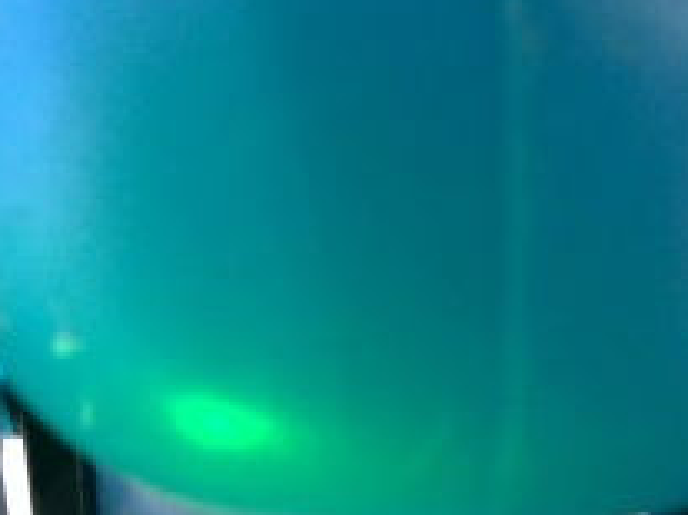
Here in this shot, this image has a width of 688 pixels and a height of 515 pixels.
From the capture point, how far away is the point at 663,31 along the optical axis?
0.158 feet

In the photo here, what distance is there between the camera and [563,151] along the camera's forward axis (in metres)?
0.05

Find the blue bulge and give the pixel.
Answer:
[393,161]

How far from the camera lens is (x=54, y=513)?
0.269 feet

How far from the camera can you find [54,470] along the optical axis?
0.263 feet

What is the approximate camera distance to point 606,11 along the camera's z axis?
0.154 ft

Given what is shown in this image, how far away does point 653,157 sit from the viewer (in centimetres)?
5.1

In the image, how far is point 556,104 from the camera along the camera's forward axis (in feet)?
0.16
